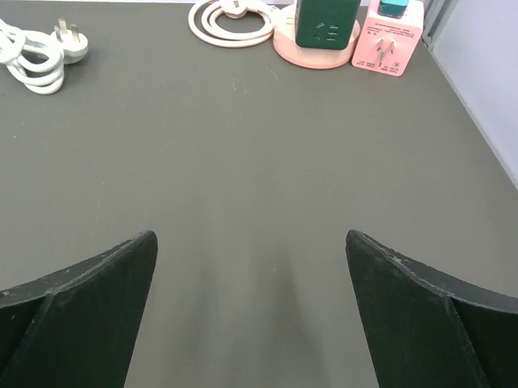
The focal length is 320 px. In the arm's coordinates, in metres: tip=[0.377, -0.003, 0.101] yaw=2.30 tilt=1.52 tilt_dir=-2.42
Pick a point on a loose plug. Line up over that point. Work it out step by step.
Loose plug: at (36, 56)
Where the gripper would land: (247, 302)
Error right in the image ≈ -0.236 m
Error up in the image ≈ 0.258 m
Image right, in the arm's axes = (cos(yaw), sin(yaw)) = (cos(2.30), sin(2.30)) = (-0.666, 0.746)
Image up, in the arm's axes = (-sin(yaw), cos(yaw)) = (-0.746, -0.666)
Move = error right · image right + error up · image up = -0.236 · (-0.666, 0.746) + 0.258 · (-0.746, -0.666) = (-0.035, -0.348) m
New position = tip + move = (0.377, -0.003) + (-0.035, -0.348) = (0.342, -0.351) m
Length of the move = √((-0.035)² + (-0.348)²) = 0.350 m
Lined up before moving (within 0.02 m)? 0.350 ≥ 0.02, so no
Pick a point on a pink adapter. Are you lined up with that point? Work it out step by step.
Pink adapter: at (388, 47)
Where the gripper would land: (247, 302)
Error right in the image ≈ 0.149 m
Error up in the image ≈ 0.263 m
Image right, in the arm's axes = (cos(yaw), sin(yaw)) = (cos(2.30), sin(2.30)) = (-0.666, 0.746)
Image up, in the arm's axes = (-sin(yaw), cos(yaw)) = (-0.746, -0.666)
Move = error right · image right + error up · image up = 0.149 · (-0.666, 0.746) + 0.263 · (-0.746, -0.666) = (-0.295, -0.064) m
New position = tip + move = (0.377, -0.003) + (-0.295, -0.064) = (0.082, -0.067) m
Length of the move = √((-0.295)² + (-0.064)²) = 0.302 m
Lined up (within 0.02 m)? 0.302 ≥ 0.02, so no
